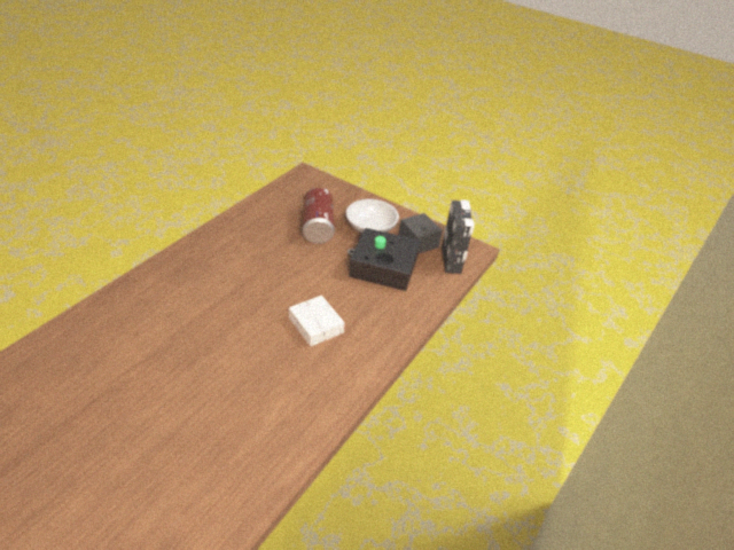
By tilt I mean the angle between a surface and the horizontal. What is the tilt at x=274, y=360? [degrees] 0
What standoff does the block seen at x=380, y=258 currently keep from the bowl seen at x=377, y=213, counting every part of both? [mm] 10
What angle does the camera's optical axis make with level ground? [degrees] 41
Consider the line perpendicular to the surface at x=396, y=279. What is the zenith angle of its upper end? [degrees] 90
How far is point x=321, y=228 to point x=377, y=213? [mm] 169
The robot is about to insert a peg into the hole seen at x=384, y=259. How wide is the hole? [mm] 37
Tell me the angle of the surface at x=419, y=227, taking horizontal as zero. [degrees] 1
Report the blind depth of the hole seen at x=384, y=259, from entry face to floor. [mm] 13
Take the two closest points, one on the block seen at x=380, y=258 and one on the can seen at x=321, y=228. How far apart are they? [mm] 60
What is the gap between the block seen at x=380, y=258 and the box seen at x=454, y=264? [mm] 53
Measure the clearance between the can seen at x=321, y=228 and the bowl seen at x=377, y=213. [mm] 28
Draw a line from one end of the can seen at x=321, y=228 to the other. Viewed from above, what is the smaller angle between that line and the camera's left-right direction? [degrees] 86
